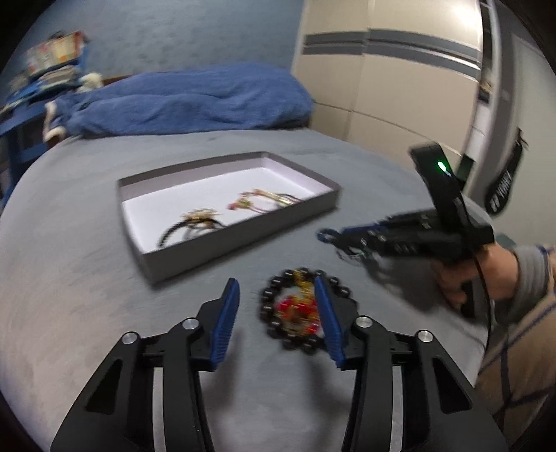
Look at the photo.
Tell me the distance from the viewpoint to the surface at column 103, row 229.
A. 10cm B. 5cm C. 21cm
C
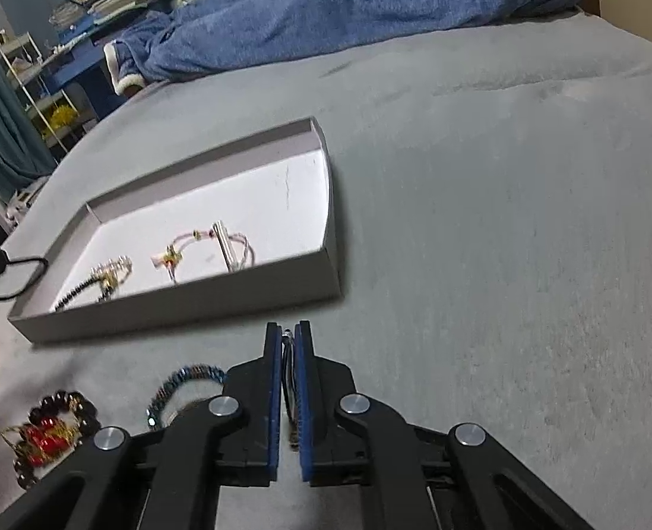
Tell me the distance from the viewpoint to the surface at column 41, row 44.
A. 268cm B. 143cm
B
